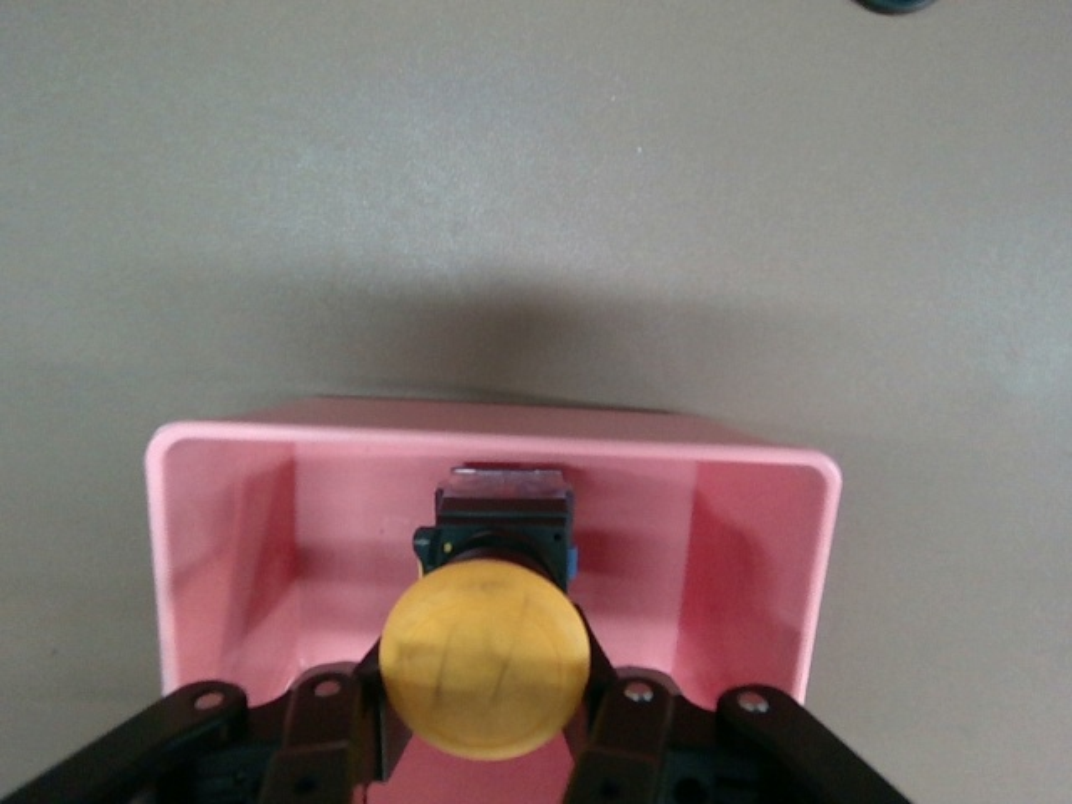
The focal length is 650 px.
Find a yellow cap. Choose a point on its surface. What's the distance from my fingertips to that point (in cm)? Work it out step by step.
Where the fingertips would meet: at (497, 640), depth ~ 16.4 cm
Yellow cap: at (486, 640), depth ~ 12.0 cm
Ahead = object depth - fingertip depth = 12.0 - 16.4 = -4.4 cm
Right of the fingertips ~ 0.1 cm
Down from the fingertips ~ -1.6 cm
Total distance = sqrt(ahead**2 + right**2 + down**2) = sqrt((-4.4)**2 + 0.1**2 + (-1.6)**2) = 4.7 cm
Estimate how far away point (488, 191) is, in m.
0.191
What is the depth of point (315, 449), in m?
0.201
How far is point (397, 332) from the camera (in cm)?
19.6
